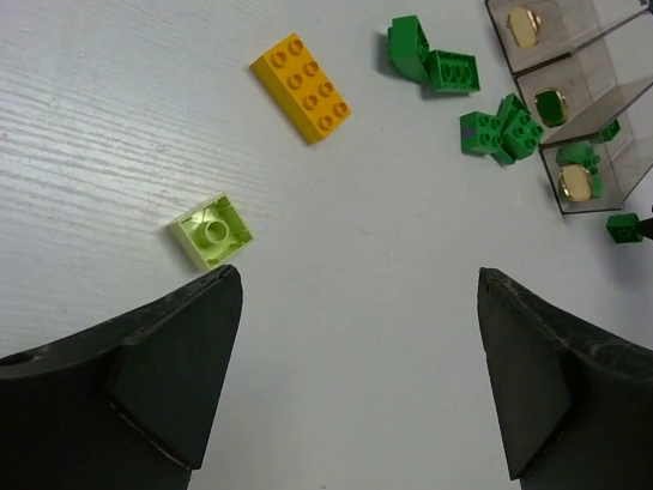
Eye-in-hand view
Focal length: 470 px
1. From the camera's view, is it false that the small square lime brick at 213,230 is to the left of the gripper?
[A] yes [B] no
B
2. Which thirds line would the small square lime brick at 213,230 have to cross the centre of the frame to reach: left or right?
[A] right [B] left
A
